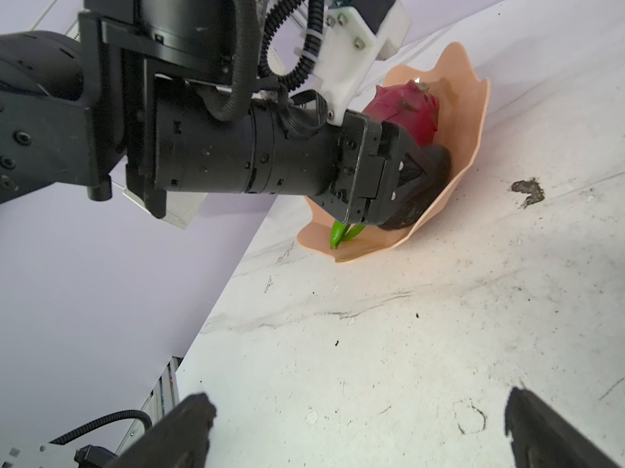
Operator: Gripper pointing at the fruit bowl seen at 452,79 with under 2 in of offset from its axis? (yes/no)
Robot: No.
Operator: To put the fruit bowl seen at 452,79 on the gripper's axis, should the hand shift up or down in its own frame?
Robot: Move up.
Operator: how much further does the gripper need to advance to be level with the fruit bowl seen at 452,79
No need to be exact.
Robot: The fruit bowl seen at 452,79 is 12 in ahead.
